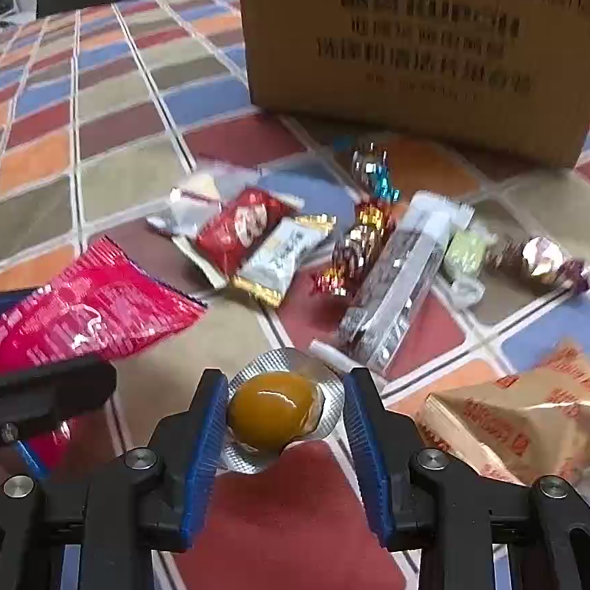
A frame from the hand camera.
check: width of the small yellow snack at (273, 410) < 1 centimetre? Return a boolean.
false
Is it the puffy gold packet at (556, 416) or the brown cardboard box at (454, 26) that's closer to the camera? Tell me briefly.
Going with the puffy gold packet.
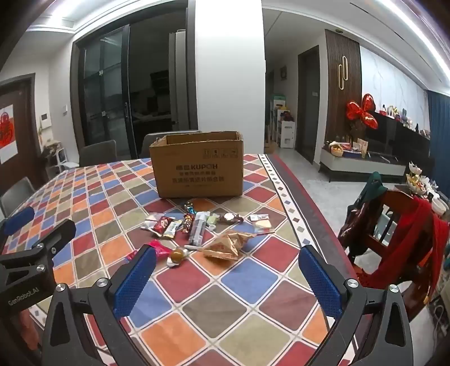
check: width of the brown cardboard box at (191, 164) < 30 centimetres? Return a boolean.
true
